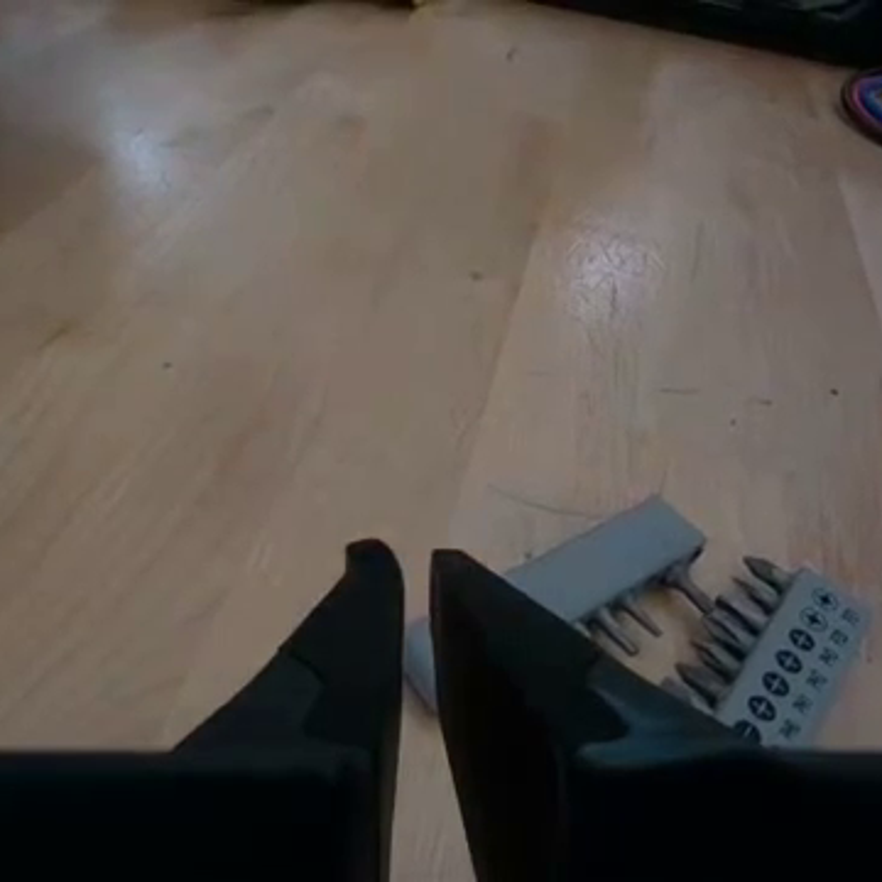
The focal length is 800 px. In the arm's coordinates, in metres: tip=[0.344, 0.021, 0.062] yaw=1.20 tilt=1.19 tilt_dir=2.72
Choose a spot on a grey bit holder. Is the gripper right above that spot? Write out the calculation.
Grey bit holder: at (616, 559)
Where the gripper would land: (344, 793)
Offset right in the picture ≈ 0.065 m
Offset up in the picture ≈ 0.056 m
Picture right, in the arm's axes = (cos(yaw), sin(yaw)) = (cos(1.20), sin(1.20)) = (0.362, 0.932)
Picture up, in the arm's axes = (-sin(yaw), cos(yaw)) = (-0.932, 0.362)
Move = offset right * picture right + offset up * picture up = 0.065 * (0.362, 0.932) + 0.056 * (-0.932, 0.362) = (-0.029, 0.081) m
New position = tip + move = (0.344, 0.021) + (-0.029, 0.081) = (0.315, 0.102) m
Distance to move = sqrt((-0.029)^2 + 0.081^2) = 0.086 m
Lined up (within 0.02 m)? 0.086 >= 0.02, so no
